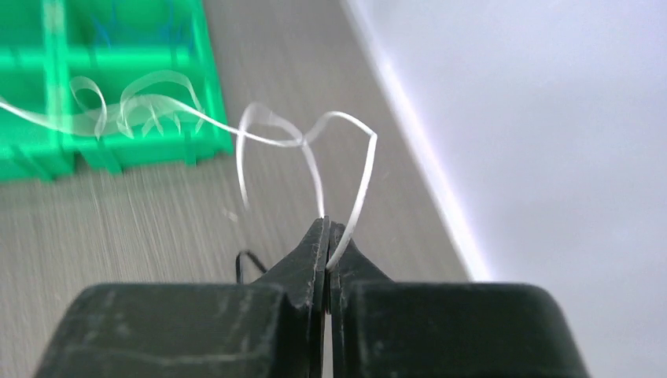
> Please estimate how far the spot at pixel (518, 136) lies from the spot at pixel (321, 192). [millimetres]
285 millimetres
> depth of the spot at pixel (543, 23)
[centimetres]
40.3 centimetres
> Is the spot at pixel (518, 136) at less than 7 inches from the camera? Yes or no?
no
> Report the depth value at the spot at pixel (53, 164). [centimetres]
38.1 centimetres
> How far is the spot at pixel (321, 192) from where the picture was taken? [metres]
0.508 metres
